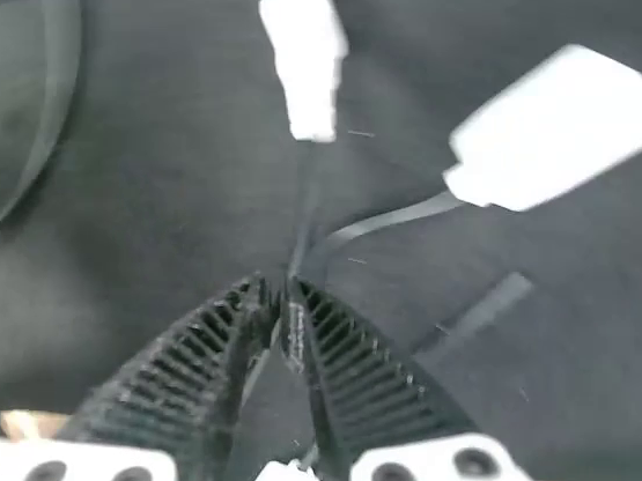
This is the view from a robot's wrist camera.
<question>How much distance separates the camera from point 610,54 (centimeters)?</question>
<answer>Roughly 16.6 cm.</answer>
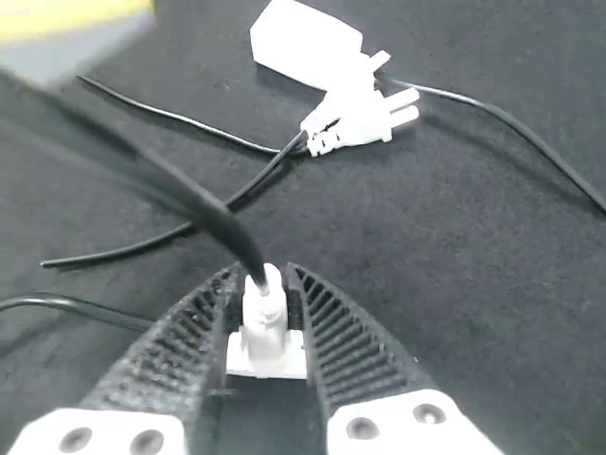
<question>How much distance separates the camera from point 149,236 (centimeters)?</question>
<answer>Roughly 19.0 cm.</answer>
